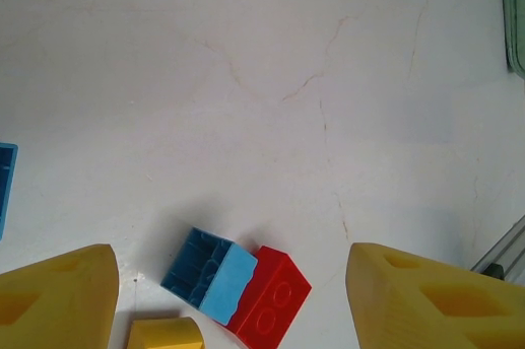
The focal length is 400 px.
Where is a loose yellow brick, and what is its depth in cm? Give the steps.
Location: (165, 343)
Edge pixels: (127, 338), (202, 338)
Size in pixels = 202 − 127 = 75 px
Actual size ≈ 3.4 cm
Depth = focal length × actual size ÷ size in pixels = 400 × 3.4 ÷ 75 = 18.1 cm
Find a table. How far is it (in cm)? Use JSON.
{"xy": [205, 25], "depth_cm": 20.8}
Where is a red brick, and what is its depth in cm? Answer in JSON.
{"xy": [274, 304], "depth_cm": 20.7}
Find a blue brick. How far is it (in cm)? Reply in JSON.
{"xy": [209, 274], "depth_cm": 18.4}
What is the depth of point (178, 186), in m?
0.197
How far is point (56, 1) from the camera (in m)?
0.162
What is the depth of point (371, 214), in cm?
30.2
